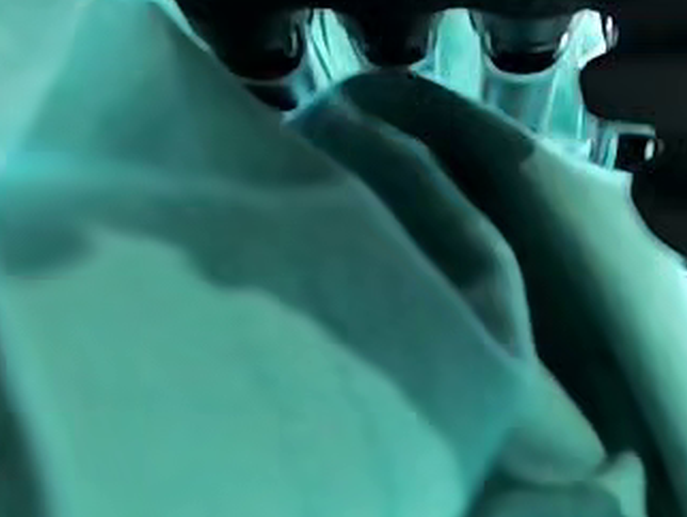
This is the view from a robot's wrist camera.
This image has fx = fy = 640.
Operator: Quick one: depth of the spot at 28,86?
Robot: Measured from the camera, the spot at 28,86 is 11.1cm away.
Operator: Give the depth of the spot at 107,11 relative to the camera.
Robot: Along the camera's viewing axis, the spot at 107,11 is 11.4cm out.
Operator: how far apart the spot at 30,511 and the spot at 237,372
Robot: The direct distance between the spot at 30,511 and the spot at 237,372 works out to 3.0cm.
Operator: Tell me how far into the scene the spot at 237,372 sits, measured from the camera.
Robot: The depth of the spot at 237,372 is 9.5cm.
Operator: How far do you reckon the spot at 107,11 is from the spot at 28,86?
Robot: Between the spot at 107,11 and the spot at 28,86, the distance is 1.8cm.
